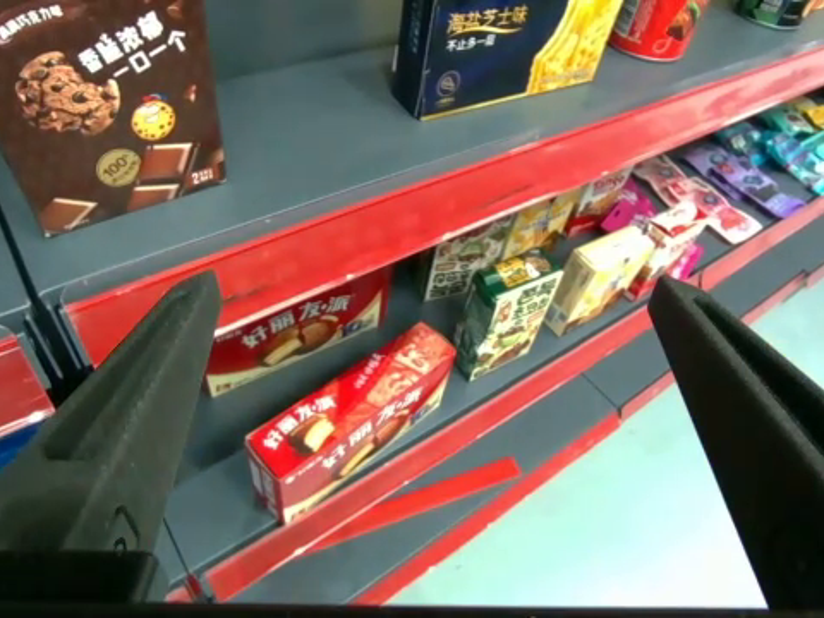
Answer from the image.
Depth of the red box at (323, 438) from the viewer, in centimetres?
Close to 49.3 centimetres.
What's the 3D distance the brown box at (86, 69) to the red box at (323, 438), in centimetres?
The distance is about 35.4 centimetres.
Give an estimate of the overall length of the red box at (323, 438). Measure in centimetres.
My estimate is 22.9 centimetres.
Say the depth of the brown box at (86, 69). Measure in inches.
Roughly 8.1 inches.
